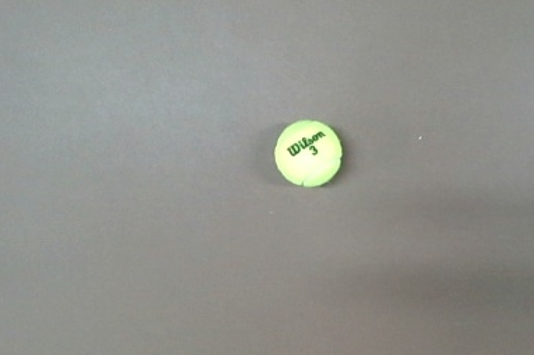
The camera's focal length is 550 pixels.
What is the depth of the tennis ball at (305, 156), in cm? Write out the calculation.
Real span ≈ 6.7 cm
Edges: (285, 177), (332, 130)
Span in the image = √((332 - 285)² + (177 - 130)²) = 66 px
Distance from the camera = focal length × real span / span in the image = 550 × 6.7 / 66 = 55.8 cm
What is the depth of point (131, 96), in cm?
58.8
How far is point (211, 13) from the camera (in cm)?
57.8
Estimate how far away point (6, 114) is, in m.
0.59
